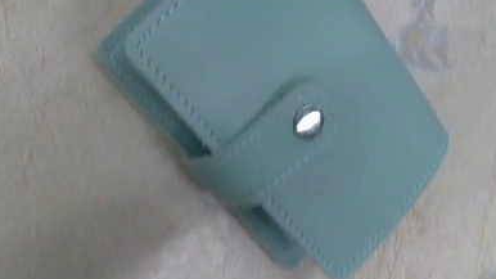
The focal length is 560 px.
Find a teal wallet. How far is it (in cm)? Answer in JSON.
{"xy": [252, 61], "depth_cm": 15.6}
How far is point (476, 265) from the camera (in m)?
0.247
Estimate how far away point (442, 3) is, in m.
0.211
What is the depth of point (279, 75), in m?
0.160
